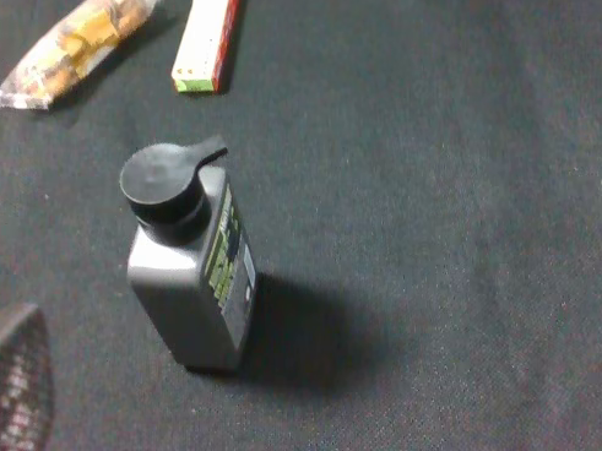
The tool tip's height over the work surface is 26.7 centimeters.
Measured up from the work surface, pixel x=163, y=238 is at 10.9 centimeters.
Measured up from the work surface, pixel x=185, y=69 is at 1.6 centimeters.
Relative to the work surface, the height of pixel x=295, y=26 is 0.0 centimeters.
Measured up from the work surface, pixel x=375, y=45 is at 0.0 centimeters.
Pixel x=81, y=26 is 3.4 centimeters above the work surface.
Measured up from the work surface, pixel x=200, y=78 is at 1.6 centimeters.
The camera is 37.9 centimeters above the work surface.
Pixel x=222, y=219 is 9.2 centimeters above the work surface.
